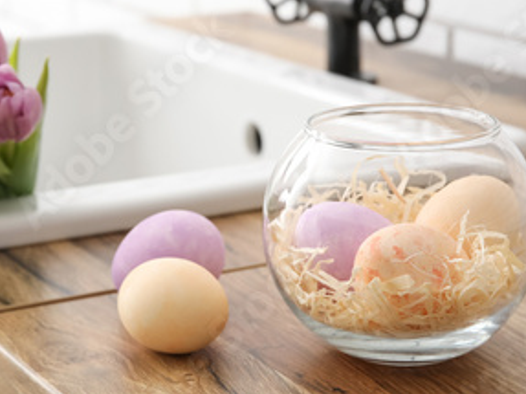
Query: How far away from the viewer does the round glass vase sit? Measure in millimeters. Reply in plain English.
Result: The estimated depth of the round glass vase from the camera is 990 mm.
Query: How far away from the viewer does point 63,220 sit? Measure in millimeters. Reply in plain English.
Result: The estimated depth of point 63,220 from the camera is 1250 mm.
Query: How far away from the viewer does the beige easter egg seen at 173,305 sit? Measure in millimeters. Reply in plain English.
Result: The estimated depth of the beige easter egg seen at 173,305 from the camera is 1050 mm.
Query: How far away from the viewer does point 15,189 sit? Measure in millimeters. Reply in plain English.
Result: The estimated depth of point 15,189 from the camera is 1301 mm.
